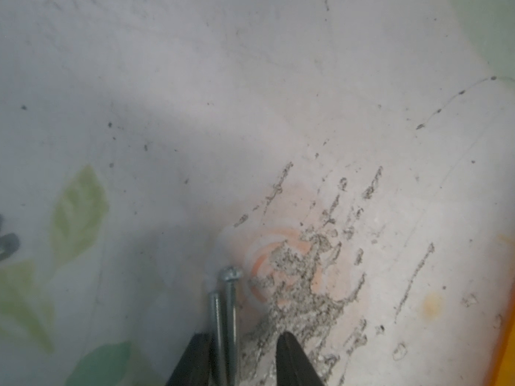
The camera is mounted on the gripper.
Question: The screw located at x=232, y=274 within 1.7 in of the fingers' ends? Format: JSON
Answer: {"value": true}

